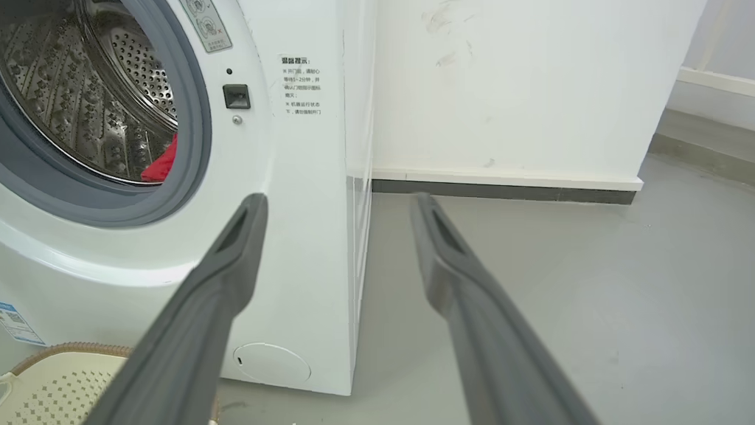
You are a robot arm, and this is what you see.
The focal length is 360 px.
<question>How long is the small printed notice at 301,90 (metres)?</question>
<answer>0.048 m, roughly.</answer>
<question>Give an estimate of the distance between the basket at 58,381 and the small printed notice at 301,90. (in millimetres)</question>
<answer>Around 551 mm, point to point.</answer>
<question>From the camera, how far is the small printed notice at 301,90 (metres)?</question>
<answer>Close to 0.296 m.</answer>
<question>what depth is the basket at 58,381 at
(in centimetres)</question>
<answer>Looks like 50.0 cm.</answer>
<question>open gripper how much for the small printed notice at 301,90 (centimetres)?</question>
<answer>Around 3.4 cm, I'd say.</answer>
